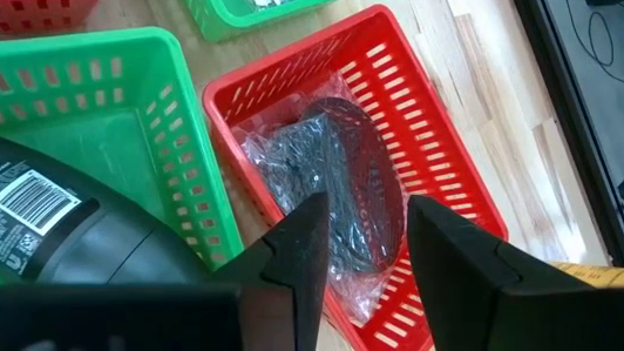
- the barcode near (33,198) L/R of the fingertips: left
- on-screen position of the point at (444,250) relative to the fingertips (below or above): below
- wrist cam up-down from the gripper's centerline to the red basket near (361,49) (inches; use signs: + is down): -1
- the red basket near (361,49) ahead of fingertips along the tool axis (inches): 5
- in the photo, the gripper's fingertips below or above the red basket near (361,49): below
